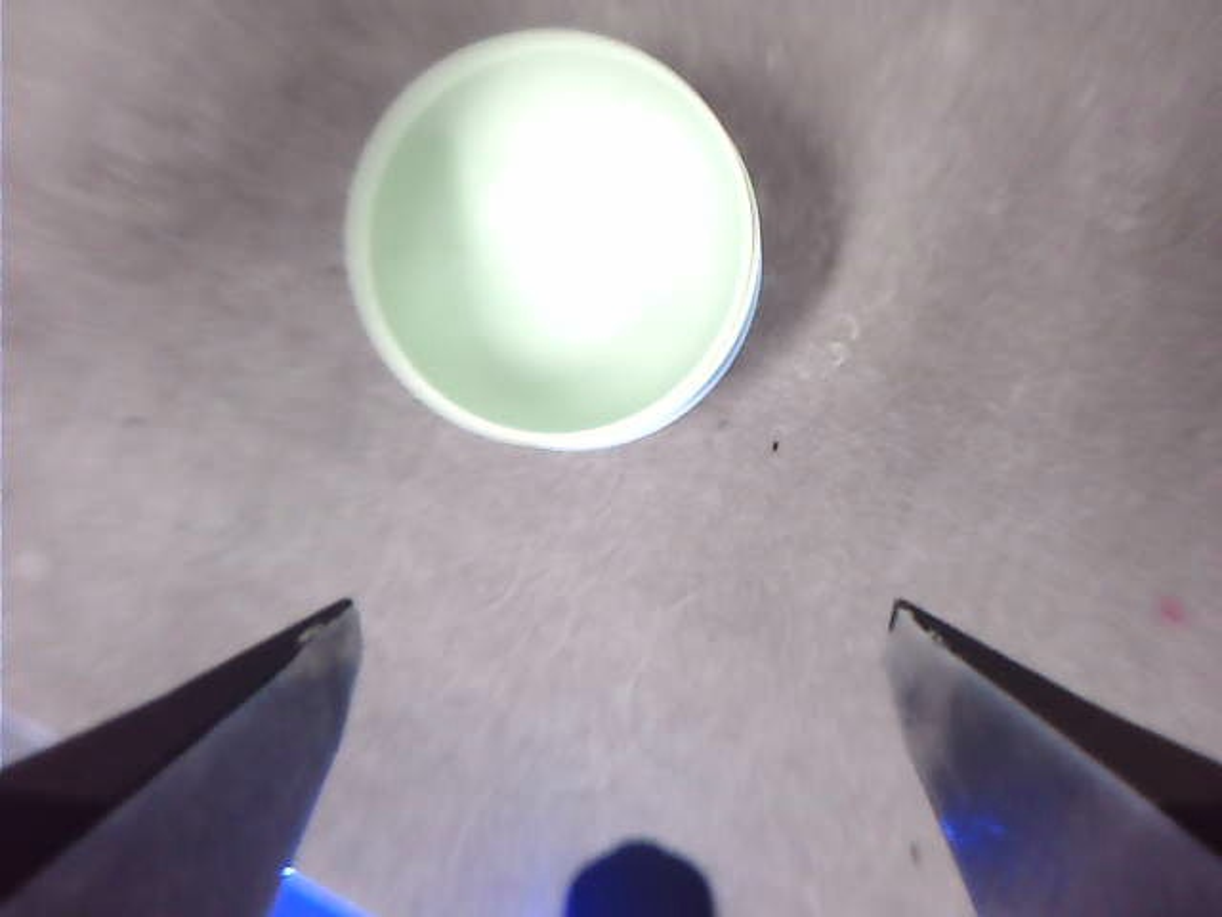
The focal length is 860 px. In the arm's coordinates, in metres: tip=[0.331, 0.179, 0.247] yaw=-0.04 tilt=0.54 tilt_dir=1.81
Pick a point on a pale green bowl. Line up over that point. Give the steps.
Pale green bowl: pixel (554, 228)
Going straight down, the gripper lands at: (709, 600)
Offset right in the image ≈ -0.065 m
Offset up in the image ≈ 0.156 m
Image right, in the arm's axes = (cos(yaw), sin(yaw)) = (cos(-0.04), sin(-0.04)) = (0.999, -0.040)
Image up, in the arm's axes = (-sin(yaw), cos(yaw)) = (0.040, 0.999)
Move = offset right * image right + offset up * image up = -0.065 * (0.999, -0.040) + 0.156 * (0.040, 0.999) = (-0.059, 0.158) m
Target = tip + move = (0.331, 0.179) + (-0.059, 0.158) = (0.272, 0.337) m
Distance to move = sqrt((-0.059)^2 + 0.158^2) = 0.169 m
Lined up to begin with (within 0.02 m)? 0.169 >= 0.02, so no
